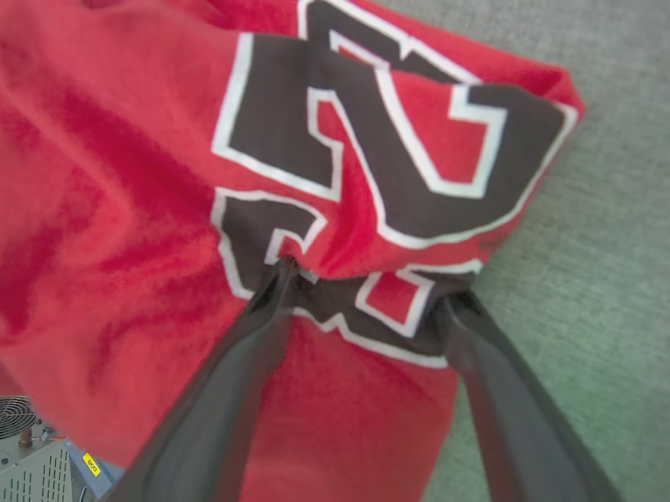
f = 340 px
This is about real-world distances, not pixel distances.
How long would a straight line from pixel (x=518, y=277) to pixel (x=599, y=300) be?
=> ~0.7 inches
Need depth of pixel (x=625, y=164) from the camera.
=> Roughly 2.7 inches from the viewpoint.
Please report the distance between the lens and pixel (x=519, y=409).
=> Depth: 2.4 inches.
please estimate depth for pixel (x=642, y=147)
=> The camera is 2.6 inches from pixel (x=642, y=147).
